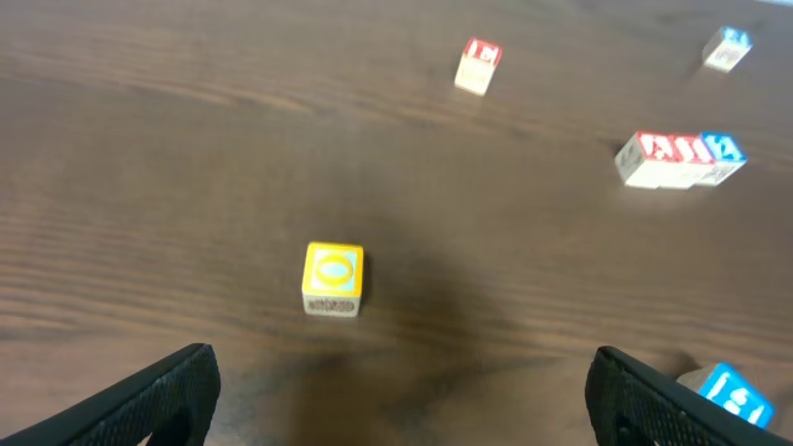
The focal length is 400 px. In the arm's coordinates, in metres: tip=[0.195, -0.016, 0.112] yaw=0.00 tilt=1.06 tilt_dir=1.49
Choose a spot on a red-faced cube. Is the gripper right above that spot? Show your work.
Red-faced cube: at (662, 160)
Where the gripper would land: (358, 433)
Offset right in the picture ≈ 0.213 m
Offset up in the picture ≈ 0.185 m
Picture right, in the arm's axes = (cos(yaw), sin(yaw)) = (cos(0.00), sin(0.00)) = (1.000, 0.000)
Picture up, in the arm's axes = (-sin(yaw), cos(yaw)) = (0.000, 1.000)
Move = offset right * picture right + offset up * picture up = 0.213 * (1.000, 0.000) + 0.185 * (0.000, 1.000) = (0.213, 0.185) m
Target = tip + move = (0.195, -0.016) + (0.213, 0.185) = (0.408, 0.169) m
Length of the move = sqrt(0.213^2 + 0.185^2) = 0.282 m
Lined up (within 0.02 m)? 0.282 >= 0.02, so no
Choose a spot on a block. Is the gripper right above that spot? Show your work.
Block: at (335, 260)
Where the gripper would land: (358, 433)
Offset right in the picture ≈ -0.020 m
Offset up in the picture ≈ 0.078 m
Picture right, in the arm's axes = (cos(yaw), sin(yaw)) = (cos(0.00), sin(0.00)) = (1.000, 0.000)
Picture up, in the arm's axes = (-sin(yaw), cos(yaw)) = (0.000, 1.000)
Move = offset right * picture right + offset up * picture up = -0.020 * (1.000, 0.000) + 0.078 * (0.000, 1.000) = (-0.020, 0.078) m
Target = tip + move = (0.195, -0.016) + (-0.020, 0.078) = (0.175, 0.062) m
Length of the move = sqrt((-0.020)^2 + 0.078^2) = 0.081 m
Lined up (within 0.02 m)? 0.081 >= 0.02, so no
